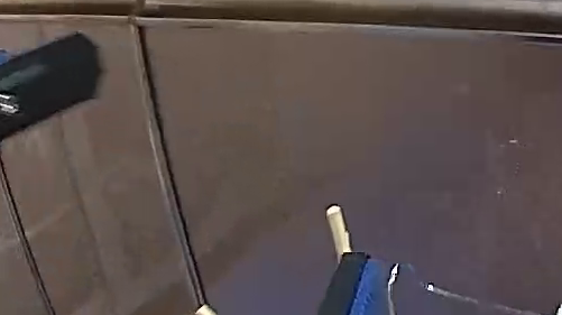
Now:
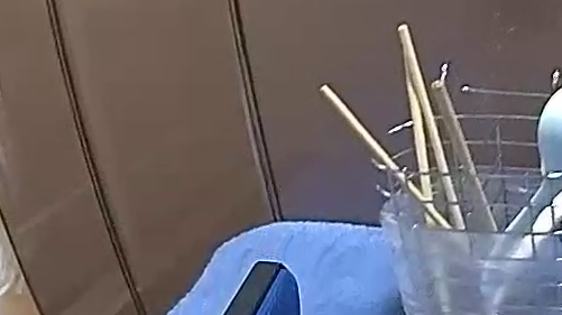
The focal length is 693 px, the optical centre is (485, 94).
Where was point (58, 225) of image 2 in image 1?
[1, 287]
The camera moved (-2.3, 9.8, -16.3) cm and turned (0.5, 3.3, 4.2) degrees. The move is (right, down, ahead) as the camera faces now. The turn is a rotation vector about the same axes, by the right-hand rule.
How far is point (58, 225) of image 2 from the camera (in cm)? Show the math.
Same point in image 1: (1, 287)
Lens distortion: too large to triangulate
Estimated depth ~ 75.2 cm
